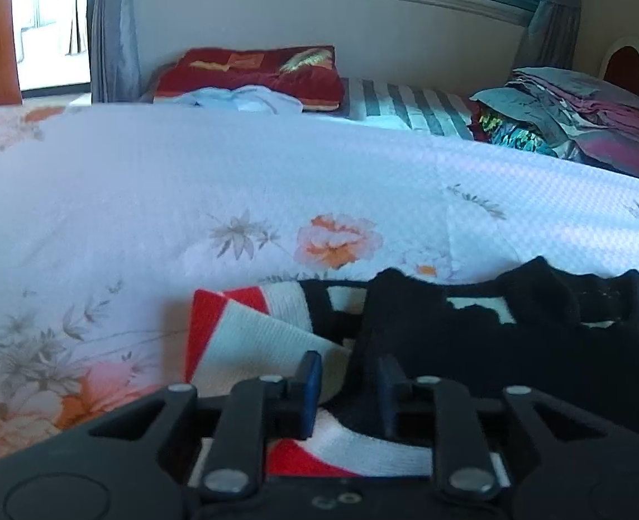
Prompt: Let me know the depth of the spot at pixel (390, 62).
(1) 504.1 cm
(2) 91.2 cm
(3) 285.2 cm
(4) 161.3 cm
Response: 4

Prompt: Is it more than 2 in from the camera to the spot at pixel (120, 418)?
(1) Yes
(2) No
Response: 1

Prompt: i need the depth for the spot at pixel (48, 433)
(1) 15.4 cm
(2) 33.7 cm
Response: 1

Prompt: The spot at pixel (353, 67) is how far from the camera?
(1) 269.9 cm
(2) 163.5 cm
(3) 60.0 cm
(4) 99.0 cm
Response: 2

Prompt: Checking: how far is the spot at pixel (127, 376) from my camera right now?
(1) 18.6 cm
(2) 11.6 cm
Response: 1

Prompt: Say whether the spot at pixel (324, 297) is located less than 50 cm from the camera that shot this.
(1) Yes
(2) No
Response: 1

